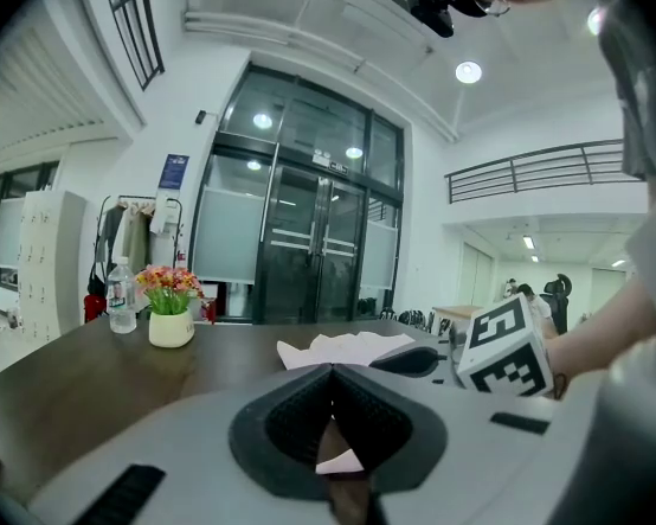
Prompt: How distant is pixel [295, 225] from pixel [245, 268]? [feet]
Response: About 3 feet.

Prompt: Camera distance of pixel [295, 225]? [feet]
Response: About 9 feet.

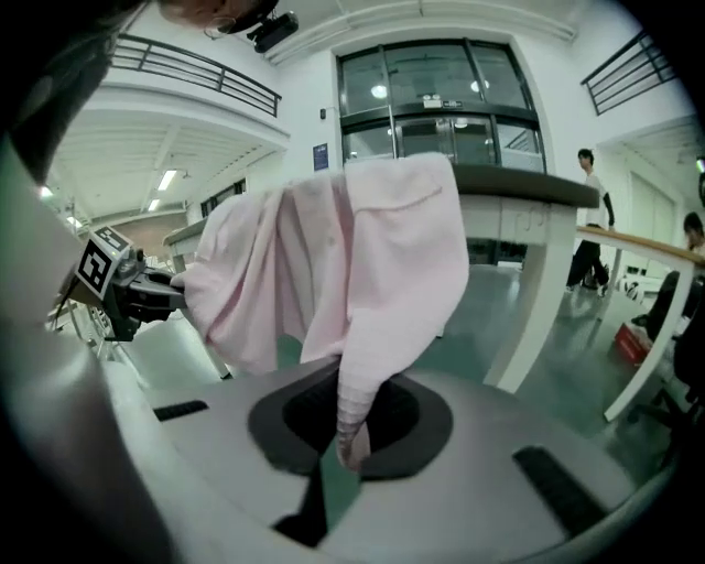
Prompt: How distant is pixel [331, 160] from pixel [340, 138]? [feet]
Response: About 2 feet.

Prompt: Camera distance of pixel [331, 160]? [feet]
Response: About 8 feet.

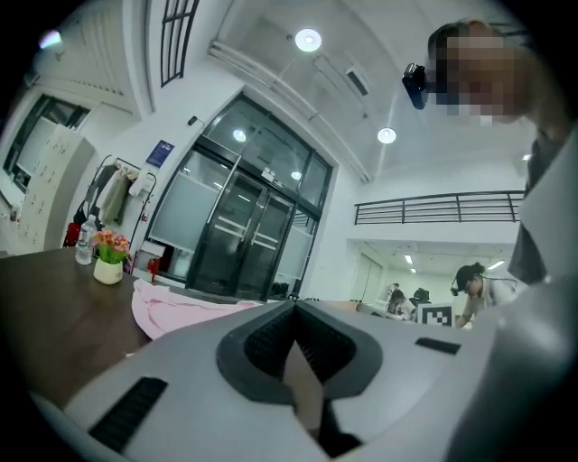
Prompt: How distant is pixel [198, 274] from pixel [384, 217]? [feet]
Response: About 16 feet.

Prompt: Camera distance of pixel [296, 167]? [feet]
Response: About 11 feet.

